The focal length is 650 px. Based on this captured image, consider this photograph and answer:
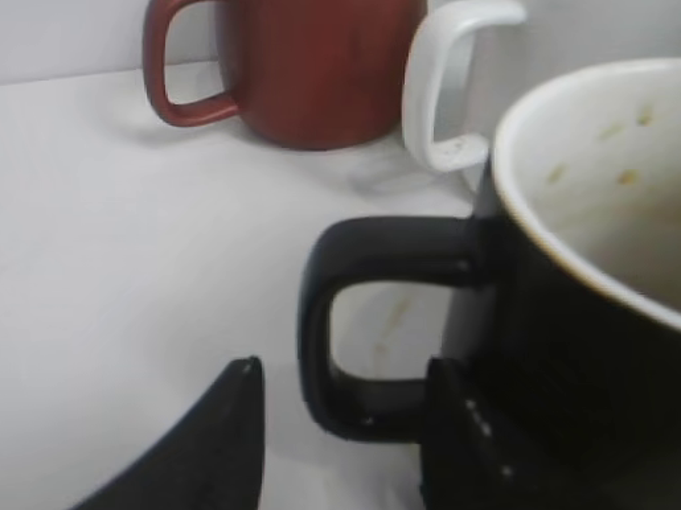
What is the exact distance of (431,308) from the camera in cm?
19.8

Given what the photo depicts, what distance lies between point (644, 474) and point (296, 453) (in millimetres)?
89

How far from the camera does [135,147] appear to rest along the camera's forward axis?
278 mm

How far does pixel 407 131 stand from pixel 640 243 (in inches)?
3.28

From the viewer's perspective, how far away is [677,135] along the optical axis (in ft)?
0.449

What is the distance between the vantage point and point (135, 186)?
0.834 ft

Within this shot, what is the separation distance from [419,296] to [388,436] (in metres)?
0.072

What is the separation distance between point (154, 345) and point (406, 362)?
74 millimetres

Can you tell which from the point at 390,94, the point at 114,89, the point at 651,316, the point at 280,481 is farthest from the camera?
the point at 114,89

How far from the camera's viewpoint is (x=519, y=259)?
0.094 m

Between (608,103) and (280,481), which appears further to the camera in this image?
(280,481)

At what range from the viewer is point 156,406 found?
0.574 ft

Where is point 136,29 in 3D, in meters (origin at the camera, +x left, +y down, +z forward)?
(0.105, -0.116, 0.331)

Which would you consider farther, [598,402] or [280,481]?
[280,481]

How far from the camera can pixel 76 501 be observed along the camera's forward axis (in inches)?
6.10

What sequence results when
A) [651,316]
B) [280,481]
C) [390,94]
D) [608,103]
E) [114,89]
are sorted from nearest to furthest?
1. [651,316]
2. [608,103]
3. [280,481]
4. [390,94]
5. [114,89]

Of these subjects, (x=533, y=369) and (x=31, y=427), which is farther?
(x=31, y=427)

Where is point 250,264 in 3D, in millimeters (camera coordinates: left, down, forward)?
(30, 3, 217)

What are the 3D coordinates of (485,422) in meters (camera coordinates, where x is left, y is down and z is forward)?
(-0.021, 0.024, 0.094)

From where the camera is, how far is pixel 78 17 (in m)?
0.321

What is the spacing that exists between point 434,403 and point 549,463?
0.081 feet

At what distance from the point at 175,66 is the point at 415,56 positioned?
7.48 inches

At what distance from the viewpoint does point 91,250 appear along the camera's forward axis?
0.225m
